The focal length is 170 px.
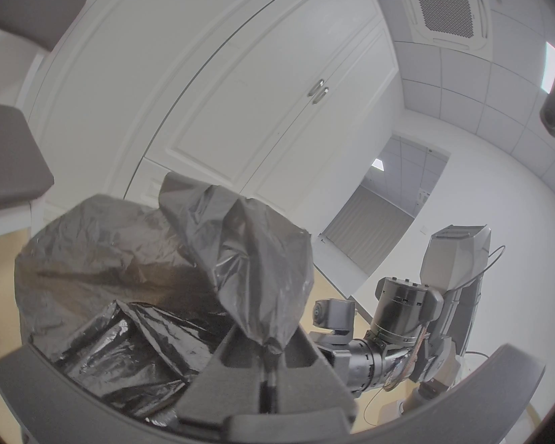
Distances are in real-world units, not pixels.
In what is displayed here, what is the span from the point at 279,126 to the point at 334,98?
0.340 meters

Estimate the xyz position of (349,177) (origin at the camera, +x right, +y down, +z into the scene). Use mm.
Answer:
(1010, -611, 2282)

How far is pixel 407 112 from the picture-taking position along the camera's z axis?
2.111m

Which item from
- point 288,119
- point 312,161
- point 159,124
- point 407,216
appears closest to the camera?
point 159,124

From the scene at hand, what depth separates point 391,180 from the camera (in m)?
4.642

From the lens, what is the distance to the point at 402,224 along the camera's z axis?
5.530 meters

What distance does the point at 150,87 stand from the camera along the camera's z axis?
1.054 feet

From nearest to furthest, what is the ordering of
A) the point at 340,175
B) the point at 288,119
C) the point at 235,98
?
the point at 235,98, the point at 288,119, the point at 340,175

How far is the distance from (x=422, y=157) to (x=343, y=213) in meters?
4.061

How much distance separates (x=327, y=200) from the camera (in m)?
2.283

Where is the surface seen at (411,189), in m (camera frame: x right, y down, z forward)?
(3.764, -0.862, 4.164)

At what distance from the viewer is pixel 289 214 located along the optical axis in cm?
96.8

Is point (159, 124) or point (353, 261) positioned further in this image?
point (353, 261)

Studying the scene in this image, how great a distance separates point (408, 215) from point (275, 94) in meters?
6.790

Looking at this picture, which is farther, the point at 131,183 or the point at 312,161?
the point at 312,161

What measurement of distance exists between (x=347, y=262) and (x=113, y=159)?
6.638 metres

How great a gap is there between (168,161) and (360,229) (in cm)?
693.7

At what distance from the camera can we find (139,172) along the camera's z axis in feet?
1.434

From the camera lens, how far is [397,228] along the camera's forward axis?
5.617 m

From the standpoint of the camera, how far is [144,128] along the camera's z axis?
380 millimetres

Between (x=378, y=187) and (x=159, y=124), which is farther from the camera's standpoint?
(x=378, y=187)

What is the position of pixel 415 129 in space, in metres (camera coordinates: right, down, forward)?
(2.094, -1.335, 1.993)

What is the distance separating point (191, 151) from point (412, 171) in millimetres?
4736
